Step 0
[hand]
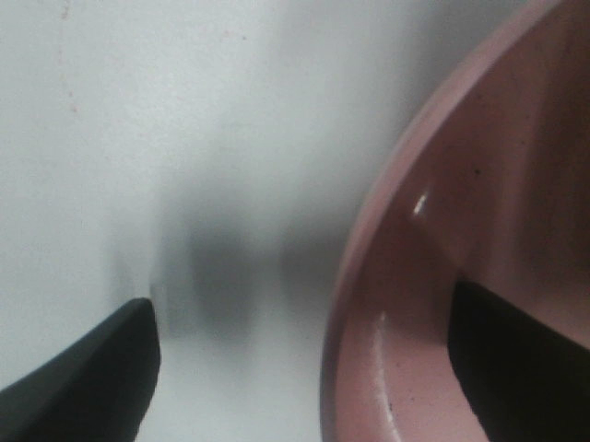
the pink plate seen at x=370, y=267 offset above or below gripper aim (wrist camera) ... up: 0.022 meters
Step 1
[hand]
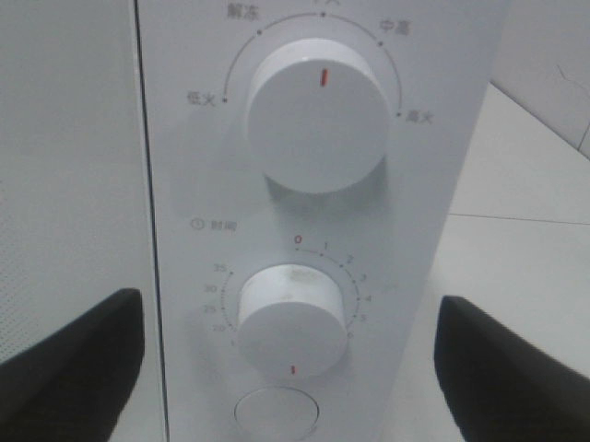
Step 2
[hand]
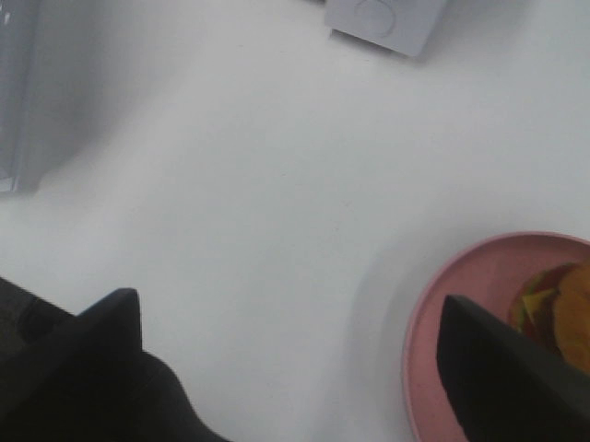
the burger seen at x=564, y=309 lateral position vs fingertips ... right: 0.146 meters
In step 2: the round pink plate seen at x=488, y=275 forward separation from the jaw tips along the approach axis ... 0.185 meters
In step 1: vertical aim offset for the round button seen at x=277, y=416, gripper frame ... down: 0.072 meters
